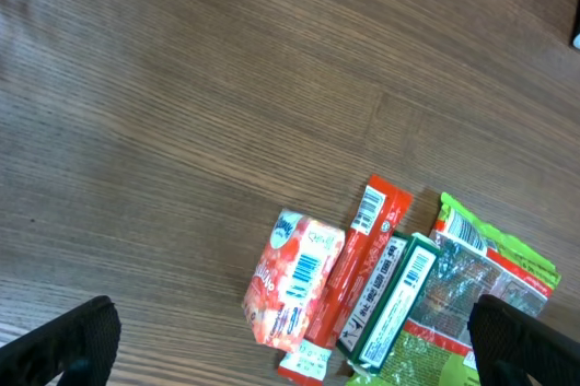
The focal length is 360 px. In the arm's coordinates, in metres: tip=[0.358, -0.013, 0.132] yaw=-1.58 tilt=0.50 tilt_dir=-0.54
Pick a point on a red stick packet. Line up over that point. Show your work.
Red stick packet: pixel (386, 200)
Going straight down, the gripper lands at: (236, 234)
Gap right in the image ≈ 0.105 m
Gap up in the image ≈ 0.022 m
Image right, in the arm's axes = (cos(yaw), sin(yaw)) = (cos(-1.58), sin(-1.58)) = (-0.009, -1.000)
Image up, in the arm's axes = (-sin(yaw), cos(yaw)) = (1.000, -0.009)
Move = gap right × image right + gap up × image up = 0.105 × (-0.009, -1.000) + 0.022 × (1.000, -0.009) = (0.021, -0.105) m
Target = tip + move = (0.358, -0.013) + (0.021, -0.105) = (0.379, -0.118) m
Length of the move = √(0.021² + (-0.105)²) = 0.107 m
Lined up before the move (within 0.02 m)? 0.107 ≥ 0.02, so no
